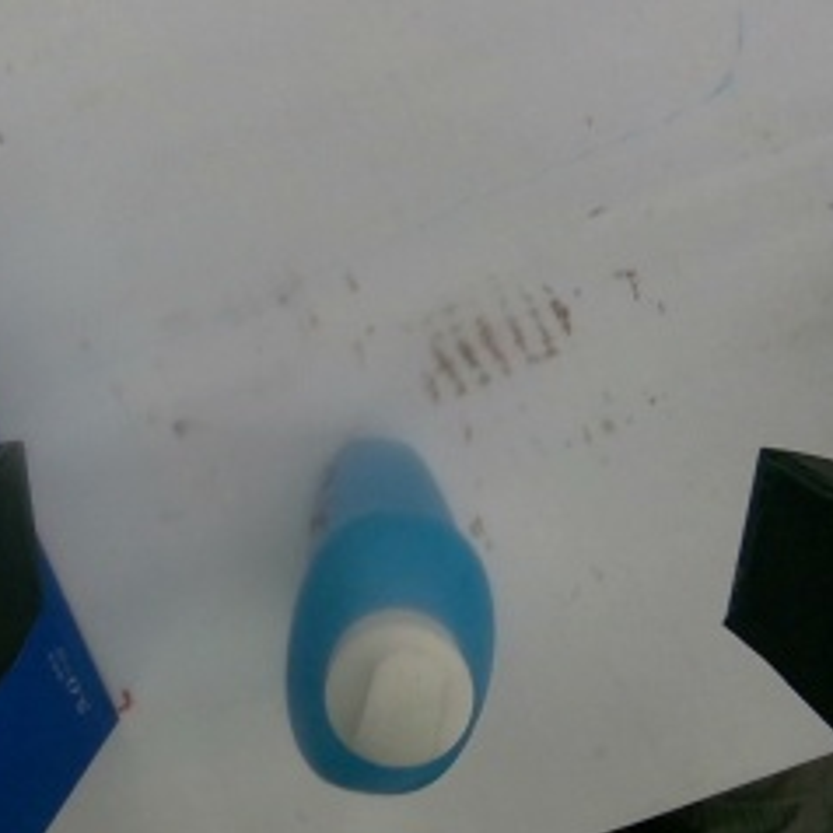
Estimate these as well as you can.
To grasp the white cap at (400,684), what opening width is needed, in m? 0.032 metres wide.
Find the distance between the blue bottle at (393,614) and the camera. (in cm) Approximately 17.5 centimetres.
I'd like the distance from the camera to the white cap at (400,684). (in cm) 16.5 centimetres from the camera.
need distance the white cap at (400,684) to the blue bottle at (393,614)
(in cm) Approximately 1.6 centimetres.
